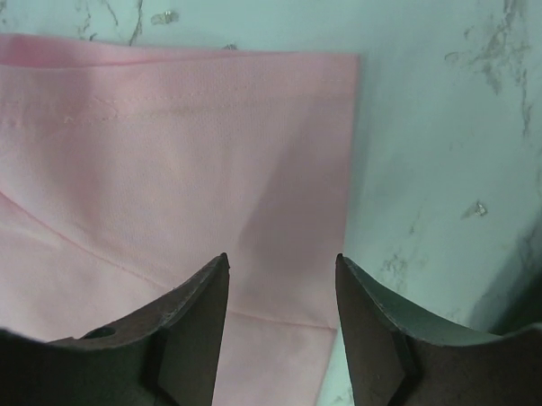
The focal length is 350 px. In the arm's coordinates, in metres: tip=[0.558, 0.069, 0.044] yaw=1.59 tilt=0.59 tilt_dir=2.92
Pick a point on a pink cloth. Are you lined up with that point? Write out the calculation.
Pink cloth: at (153, 161)
Where the gripper would land: (273, 244)
Gap right in the picture ≈ -0.052 m
Gap up in the picture ≈ 0.042 m
Picture right, in the arm's axes = (cos(yaw), sin(yaw)) = (cos(1.59), sin(1.59)) = (-0.019, 1.000)
Picture up, in the arm's axes = (-sin(yaw), cos(yaw)) = (-1.000, -0.019)
Move = gap right × picture right + gap up × picture up = -0.052 × (-0.019, 1.000) + 0.042 × (-1.000, -0.019) = (-0.041, -0.053) m
Goal = tip + move = (0.558, 0.069) + (-0.041, -0.053) = (0.517, 0.016) m
Length of the move = √((-0.041)² + (-0.053)²) = 0.067 m
Lined up (within 0.02 m)? 0.067 ≥ 0.02, so no
